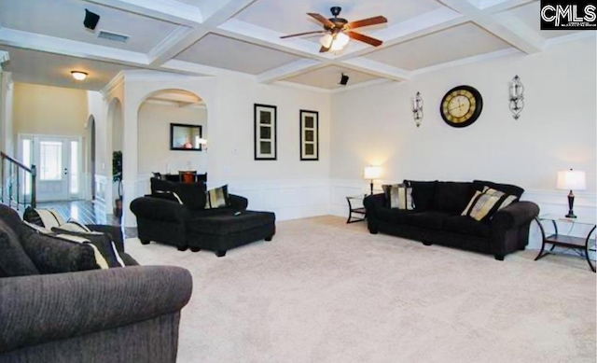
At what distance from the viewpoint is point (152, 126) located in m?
9.09

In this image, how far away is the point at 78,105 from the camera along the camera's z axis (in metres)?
11.0

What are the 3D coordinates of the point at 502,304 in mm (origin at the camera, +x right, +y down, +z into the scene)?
(1669, 1008, 3102)

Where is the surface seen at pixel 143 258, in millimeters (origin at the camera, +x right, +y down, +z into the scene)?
(-1848, 910, 4508)

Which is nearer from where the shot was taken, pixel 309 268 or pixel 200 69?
pixel 309 268

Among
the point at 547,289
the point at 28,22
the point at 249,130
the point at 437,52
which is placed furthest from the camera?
the point at 249,130

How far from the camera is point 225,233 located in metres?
4.61

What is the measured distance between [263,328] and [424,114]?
4.90m

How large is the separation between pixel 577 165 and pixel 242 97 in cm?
510

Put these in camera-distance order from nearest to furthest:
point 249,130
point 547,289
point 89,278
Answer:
point 89,278, point 547,289, point 249,130

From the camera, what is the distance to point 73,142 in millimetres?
11008

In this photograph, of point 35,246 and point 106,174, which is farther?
point 106,174

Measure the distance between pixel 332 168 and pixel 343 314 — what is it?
5381 mm

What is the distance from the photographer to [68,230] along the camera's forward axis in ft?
7.47

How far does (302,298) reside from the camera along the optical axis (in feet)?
10.6

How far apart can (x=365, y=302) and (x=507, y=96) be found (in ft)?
12.8

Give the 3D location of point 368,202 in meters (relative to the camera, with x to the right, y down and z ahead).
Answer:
(1.11, 0.34, 5.97)

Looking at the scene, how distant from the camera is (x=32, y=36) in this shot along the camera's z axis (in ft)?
15.7

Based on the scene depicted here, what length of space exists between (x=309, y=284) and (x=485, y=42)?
3883 mm

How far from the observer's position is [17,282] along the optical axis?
1.39 meters

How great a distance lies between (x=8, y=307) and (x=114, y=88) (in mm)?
6640

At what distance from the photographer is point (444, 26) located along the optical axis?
13.5 ft

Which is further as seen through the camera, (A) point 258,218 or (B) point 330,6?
(A) point 258,218
